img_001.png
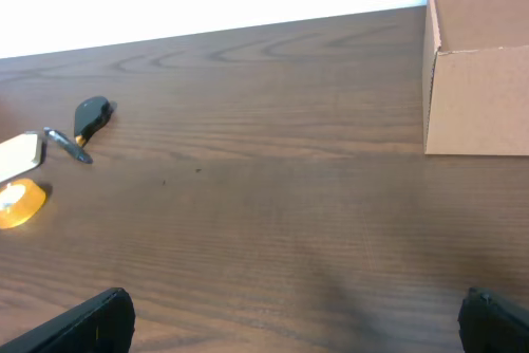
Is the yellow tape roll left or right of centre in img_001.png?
left
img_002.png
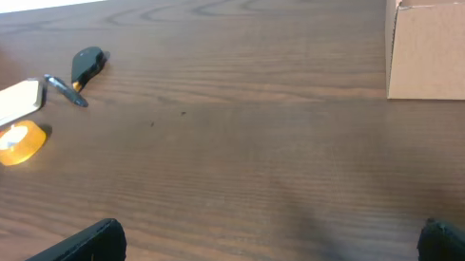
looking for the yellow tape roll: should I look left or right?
left
